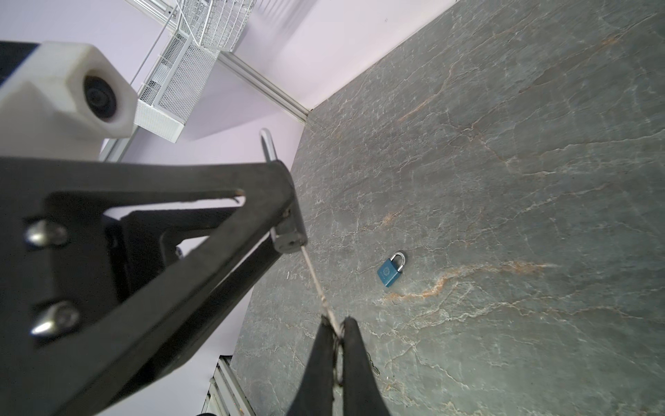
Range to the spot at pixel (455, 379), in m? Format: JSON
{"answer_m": 0.211}
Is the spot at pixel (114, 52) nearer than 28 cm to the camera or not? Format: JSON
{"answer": false}
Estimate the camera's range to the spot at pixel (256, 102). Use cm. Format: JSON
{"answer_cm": 73.5}
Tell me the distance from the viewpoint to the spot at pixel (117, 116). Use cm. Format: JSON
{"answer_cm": 11.8}
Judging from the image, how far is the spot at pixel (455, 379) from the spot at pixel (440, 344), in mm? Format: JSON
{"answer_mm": 28}
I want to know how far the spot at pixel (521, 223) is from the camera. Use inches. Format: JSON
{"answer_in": 8.5}
